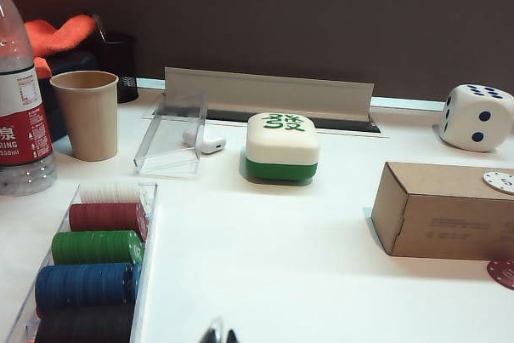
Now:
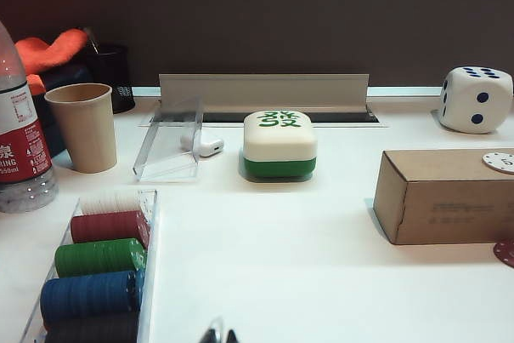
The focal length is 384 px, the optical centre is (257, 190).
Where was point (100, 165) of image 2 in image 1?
[101, 154]
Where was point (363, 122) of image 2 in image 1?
[365, 132]
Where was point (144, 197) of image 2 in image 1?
[144, 189]
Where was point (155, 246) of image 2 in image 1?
[153, 239]
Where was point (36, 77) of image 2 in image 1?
[43, 61]
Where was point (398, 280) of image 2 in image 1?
[393, 291]
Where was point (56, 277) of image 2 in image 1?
[52, 264]
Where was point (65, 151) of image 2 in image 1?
[66, 138]
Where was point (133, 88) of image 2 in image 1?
[138, 80]
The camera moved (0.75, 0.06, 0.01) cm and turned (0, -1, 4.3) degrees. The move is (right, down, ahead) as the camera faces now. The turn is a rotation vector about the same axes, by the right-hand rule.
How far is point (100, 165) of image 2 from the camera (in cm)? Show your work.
Same point in image 1: (101, 154)
Lens distortion: small
Without the rotation = (101, 154) rotated by (0, 1, -4.3) degrees = (107, 166)
Disparity in x = 107 − 100 = 7 px, too small to triangulate
Estimated depth ≈ 48.0 cm
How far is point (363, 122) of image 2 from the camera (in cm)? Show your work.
Same point in image 1: (365, 132)
Lens distortion: small
Without the rotation = (365, 132) rotated by (0, 1, -4.3) degrees = (368, 123)
Disparity in x = 368 − 363 = 5 px, too small to triangulate
Estimated depth ≈ 62.3 cm
